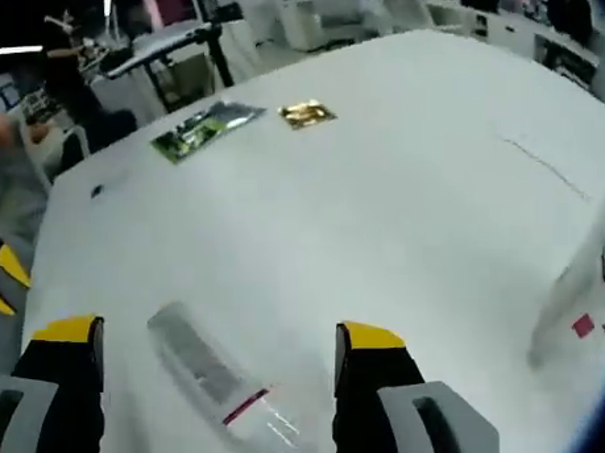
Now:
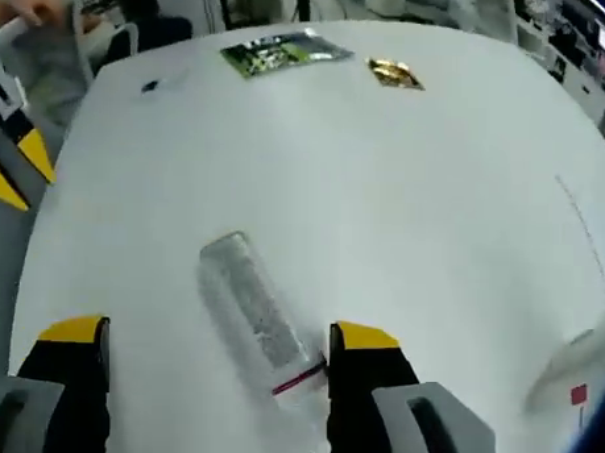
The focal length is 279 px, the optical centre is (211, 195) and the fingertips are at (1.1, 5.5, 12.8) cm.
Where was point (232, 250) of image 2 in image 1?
[172, 318]
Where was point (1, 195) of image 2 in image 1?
out of view
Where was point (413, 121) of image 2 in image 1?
[334, 151]
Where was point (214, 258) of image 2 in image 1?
[159, 327]
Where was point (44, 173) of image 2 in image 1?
[22, 281]
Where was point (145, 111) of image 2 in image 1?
[96, 214]
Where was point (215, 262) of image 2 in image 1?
[160, 330]
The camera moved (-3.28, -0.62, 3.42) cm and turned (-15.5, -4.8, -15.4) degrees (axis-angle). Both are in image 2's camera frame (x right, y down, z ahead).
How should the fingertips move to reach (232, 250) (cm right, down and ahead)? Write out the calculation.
Same point in image 1: (172, 318)
Lens distortion: too large to triangulate
Estimated depth ≈ 13.5 cm
Right of the camera = (x − centre x) × depth / focal length = (232 − 211) × 13.5 / 279 = 1.0 cm
Down from the camera = (y − centre y) × depth / focal length = (250 − 195) × 13.5 / 279 = 2.7 cm
From the fingertips = (right, down, depth) − fingertips = (1.0, 2.7, 13.5) − (1.1, 5.5, 12.8) = (-0.1, -2.8, 0.7) cm
Between the fingers? no
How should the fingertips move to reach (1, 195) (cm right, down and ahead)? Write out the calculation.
Same point in image 1: out of view, so can't triangulate
Estimated depth ≈ 17.3 cm
Right of the camera ≈ -16.4 cm
Down from the camera ≈ 0.0 cm
From the fingertips = (right, down, depth) − fingertips = (-16.4, 0.0, 17.3) − (1.1, 5.5, 12.8) = (-17.5, -5.5, 4.5) cm
Between the fingers? no
